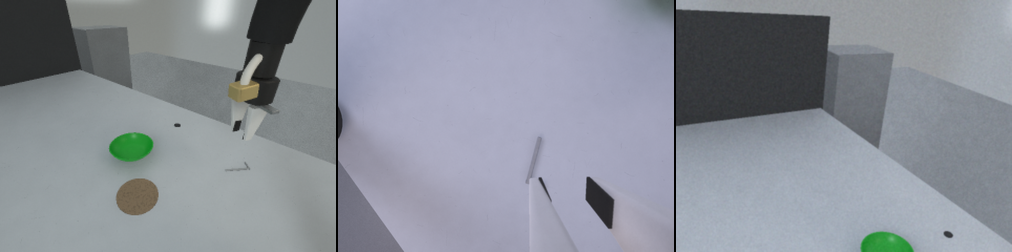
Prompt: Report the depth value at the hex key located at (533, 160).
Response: 22.0 cm

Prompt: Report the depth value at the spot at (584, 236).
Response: 23.7 cm

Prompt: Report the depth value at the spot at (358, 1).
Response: 20.6 cm

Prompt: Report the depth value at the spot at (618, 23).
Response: 20.1 cm

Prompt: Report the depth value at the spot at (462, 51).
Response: 21.0 cm

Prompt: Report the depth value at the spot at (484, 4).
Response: 20.3 cm

